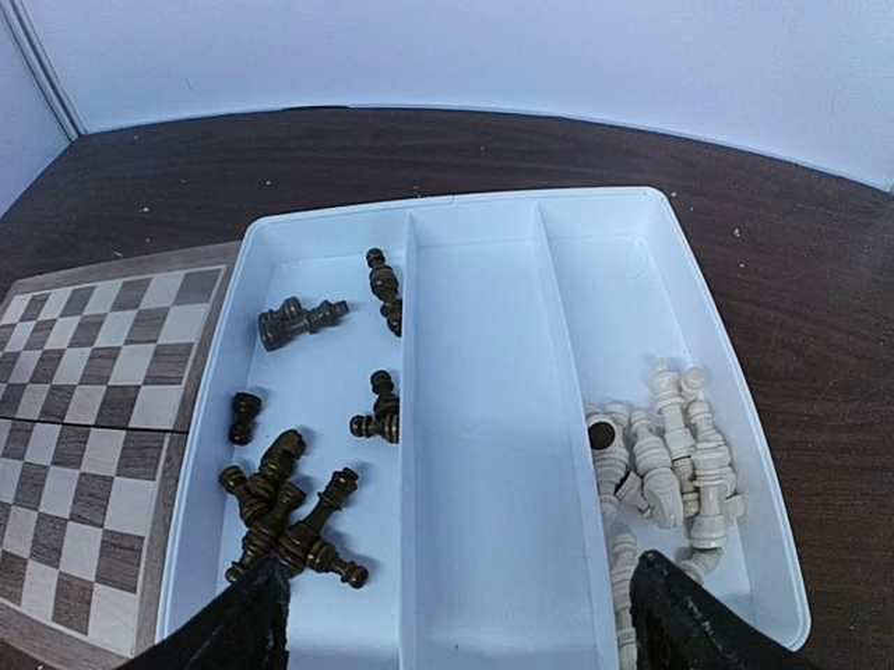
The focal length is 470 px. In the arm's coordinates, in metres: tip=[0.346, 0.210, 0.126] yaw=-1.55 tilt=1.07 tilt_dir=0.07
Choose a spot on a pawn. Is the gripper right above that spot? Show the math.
Pawn: at (246, 405)
Going straight down, the gripper lands at: (484, 612)
Gap right in the image: about -0.123 m
Gap up in the image: about 0.100 m
Image right, in the arm's axes = (cos(yaw), sin(yaw)) = (cos(-1.55), sin(-1.55)) = (0.021, -1.000)
Image up, in the arm's axes = (-sin(yaw), cos(yaw)) = (1.000, 0.021)
Move = gap right * image right + gap up * image up = -0.123 * (0.021, -1.000) + 0.100 * (1.000, 0.021) = (0.097, 0.125) m
Goal = tip + move = (0.346, 0.210) + (0.097, 0.125) = (0.443, 0.335) m
Distance to move = sqrt(0.097^2 + 0.125^2) = 0.158 m
Lined up (within 0.02 m)? 0.158 >= 0.02, so no
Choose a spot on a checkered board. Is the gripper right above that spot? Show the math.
Checkered board: at (94, 355)
Going straight down, the gripper lands at: (484, 612)
Gap right in the image: about -0.250 m
Gap up in the image: about 0.130 m
Image right, in the arm's axes = (cos(yaw), sin(yaw)) = (cos(-1.55), sin(-1.55)) = (0.021, -1.000)
Image up, in the arm's axes = (-sin(yaw), cos(yaw)) = (1.000, 0.021)
Move = gap right * image right + gap up * image up = -0.250 * (0.021, -1.000) + 0.130 * (1.000, 0.021) = (0.125, 0.253) m
Goal = tip + move = (0.346, 0.210) + (0.125, 0.253) = (0.471, 0.463) m
Distance to move = sqrt(0.125^2 + 0.253^2) = 0.282 m
Lined up (within 0.02 m)? 0.282 >= 0.02, so no
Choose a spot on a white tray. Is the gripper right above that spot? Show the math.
White tray: at (548, 296)
Going straight down, the gripper lands at: (484, 612)
Gap right in the image: about 0.043 m
Gap up in the image: about 0.166 m
Image right, in the arm's axes = (cos(yaw), sin(yaw)) = (cos(-1.55), sin(-1.55)) = (0.021, -1.000)
Image up, in the arm's axes = (-sin(yaw), cos(yaw)) = (1.000, 0.021)
Move = gap right * image right + gap up * image up = 0.043 * (0.021, -1.000) + 0.166 * (1.000, 0.021) = (0.167, -0.040) m
Goal = tip + move = (0.346, 0.210) + (0.167, -0.040) = (0.513, 0.170) m
Distance to move = sqrt(0.167^2 + (-0.040)^2) = 0.172 m
Lined up (within 0.02 m)? 0.172 >= 0.02, so no
